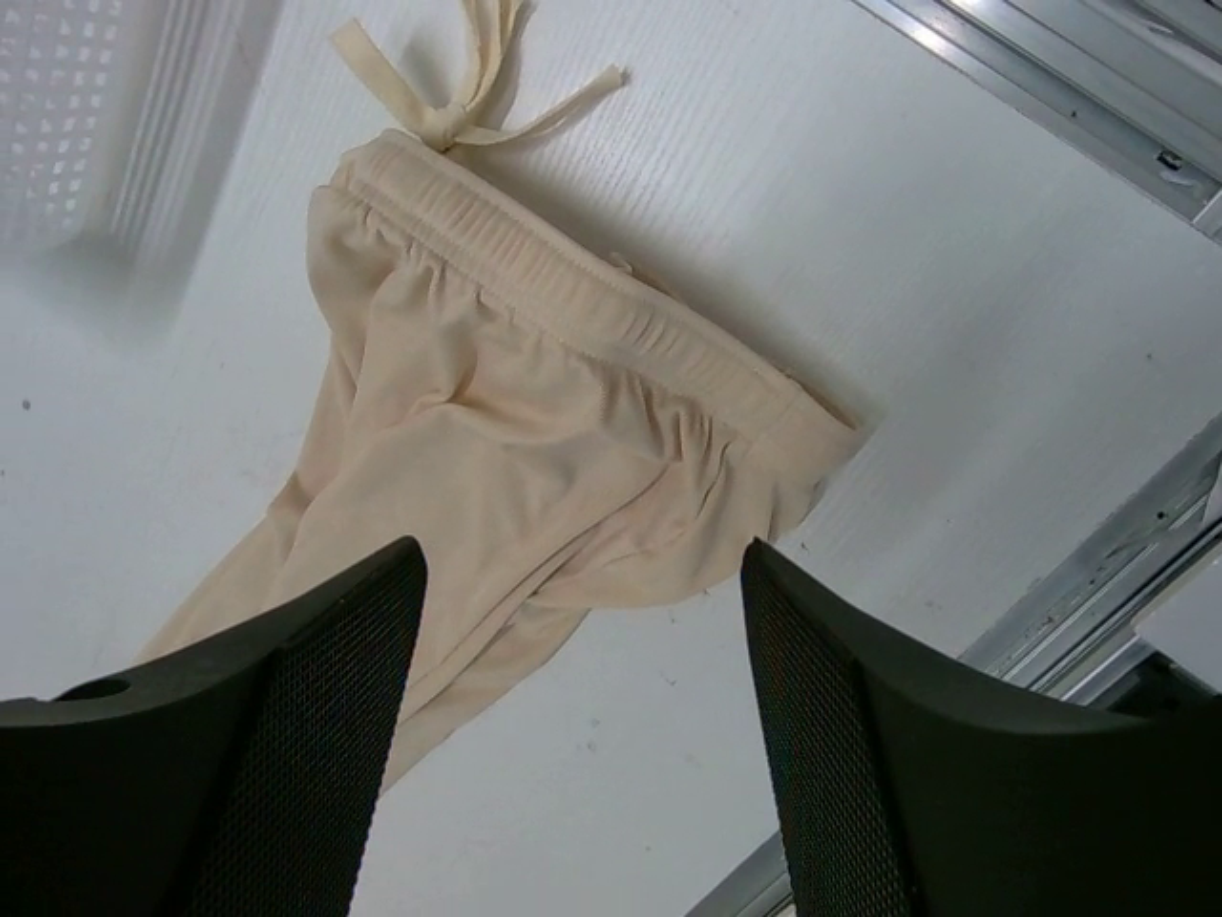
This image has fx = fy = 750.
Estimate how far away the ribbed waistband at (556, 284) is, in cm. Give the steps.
Real size ≈ 22.3 cm
Opposite edges: (348, 155), (839, 461)
Apparent size = √((839 − 348)² + (461 − 155)²) = 579 px
Distance from the camera = focal length × real size ÷ apparent size = 750 × 22.3 ÷ 579 = 28.9 cm
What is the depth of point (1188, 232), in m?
0.259
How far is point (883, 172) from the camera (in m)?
0.279
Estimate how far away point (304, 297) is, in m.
0.362
